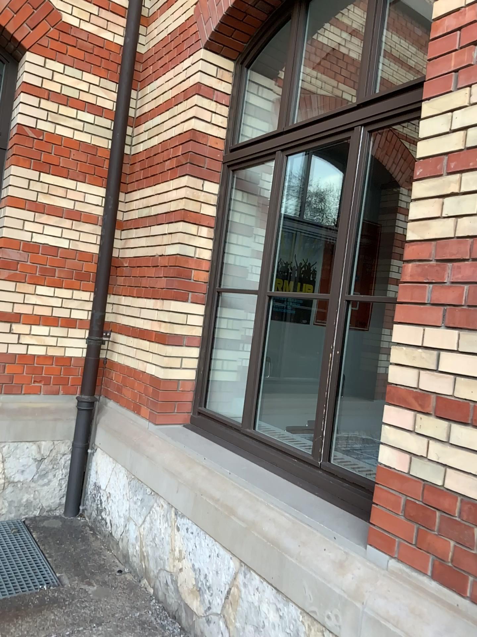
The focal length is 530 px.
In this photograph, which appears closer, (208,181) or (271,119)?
(208,181)

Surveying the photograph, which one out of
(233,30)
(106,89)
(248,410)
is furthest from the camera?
(106,89)

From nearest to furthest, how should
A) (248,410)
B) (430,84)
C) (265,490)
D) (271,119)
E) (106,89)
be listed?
(430,84)
(265,490)
(248,410)
(271,119)
(106,89)

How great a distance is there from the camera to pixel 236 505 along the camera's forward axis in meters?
2.39

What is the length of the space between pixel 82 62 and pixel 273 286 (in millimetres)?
2296

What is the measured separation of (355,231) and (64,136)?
2.39 m

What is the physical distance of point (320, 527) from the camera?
2.01 metres

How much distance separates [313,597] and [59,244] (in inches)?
113

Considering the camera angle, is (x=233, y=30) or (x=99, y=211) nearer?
(x=233, y=30)

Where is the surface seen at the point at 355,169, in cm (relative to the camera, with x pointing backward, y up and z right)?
(-244, 66, 54)

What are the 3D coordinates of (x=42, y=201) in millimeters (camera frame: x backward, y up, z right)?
(-3719, 772, -1374)

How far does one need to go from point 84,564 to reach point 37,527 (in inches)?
22.4

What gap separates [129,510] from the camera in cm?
321

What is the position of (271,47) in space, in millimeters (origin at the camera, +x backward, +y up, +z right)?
(-3348, 1670, 210)

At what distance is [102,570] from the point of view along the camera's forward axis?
303 centimetres

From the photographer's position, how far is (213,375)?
3.53 m

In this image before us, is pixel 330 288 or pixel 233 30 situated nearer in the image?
pixel 330 288

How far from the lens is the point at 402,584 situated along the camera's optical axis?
1685 millimetres

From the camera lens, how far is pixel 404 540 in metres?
1.72

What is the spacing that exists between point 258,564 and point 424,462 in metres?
0.90

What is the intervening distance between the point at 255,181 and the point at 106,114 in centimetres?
126

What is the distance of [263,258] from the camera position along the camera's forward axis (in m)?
2.93

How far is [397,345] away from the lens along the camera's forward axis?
5.95ft
